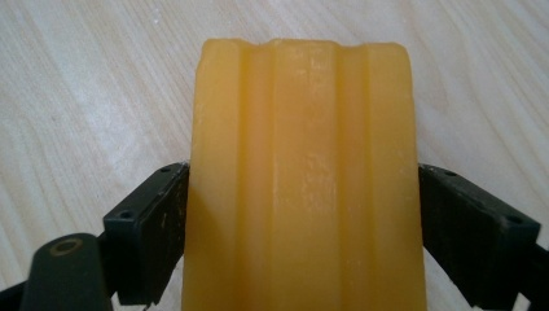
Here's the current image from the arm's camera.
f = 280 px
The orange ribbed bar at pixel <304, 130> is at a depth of 7.8cm.
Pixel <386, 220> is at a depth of 7.6cm.
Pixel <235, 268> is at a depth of 7.4cm.
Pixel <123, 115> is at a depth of 12.0cm.
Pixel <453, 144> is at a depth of 12.1cm.
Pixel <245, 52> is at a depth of 8.2cm.
